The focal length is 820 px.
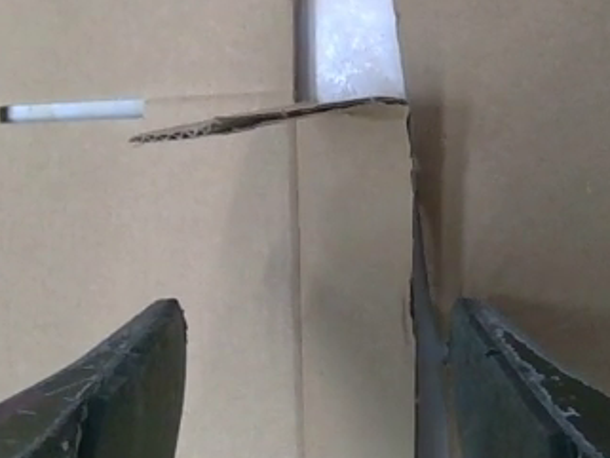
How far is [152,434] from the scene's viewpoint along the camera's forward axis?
120 millimetres

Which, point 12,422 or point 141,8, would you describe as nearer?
point 12,422

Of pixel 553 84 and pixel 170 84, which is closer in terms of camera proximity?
pixel 553 84

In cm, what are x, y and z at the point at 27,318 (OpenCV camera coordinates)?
(-7.1, 2.3, 21.6)

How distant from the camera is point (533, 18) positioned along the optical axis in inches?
5.45

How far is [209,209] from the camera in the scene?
0.181 meters

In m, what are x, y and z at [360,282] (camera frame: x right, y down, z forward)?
(0.011, 0.010, 0.163)

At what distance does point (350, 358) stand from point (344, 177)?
0.119 ft

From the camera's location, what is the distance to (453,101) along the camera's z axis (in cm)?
14.8

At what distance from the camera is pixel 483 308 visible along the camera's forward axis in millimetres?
139

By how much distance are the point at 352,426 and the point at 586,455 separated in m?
0.090

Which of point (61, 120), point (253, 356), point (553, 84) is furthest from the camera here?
point (61, 120)

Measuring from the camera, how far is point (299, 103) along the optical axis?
0.545 feet

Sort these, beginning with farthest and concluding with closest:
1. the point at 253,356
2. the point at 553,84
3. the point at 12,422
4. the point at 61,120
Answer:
the point at 61,120 > the point at 253,356 > the point at 553,84 > the point at 12,422

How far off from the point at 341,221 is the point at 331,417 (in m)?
0.040

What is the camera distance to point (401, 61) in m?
0.153

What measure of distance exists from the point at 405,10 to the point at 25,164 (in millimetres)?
110

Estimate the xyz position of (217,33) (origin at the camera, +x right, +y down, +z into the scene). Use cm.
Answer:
(-1.8, -4.2, 17.5)

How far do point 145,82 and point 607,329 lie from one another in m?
0.112

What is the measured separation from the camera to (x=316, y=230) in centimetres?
16.7

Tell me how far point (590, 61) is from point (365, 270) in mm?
58

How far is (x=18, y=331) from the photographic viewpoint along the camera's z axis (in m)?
0.218
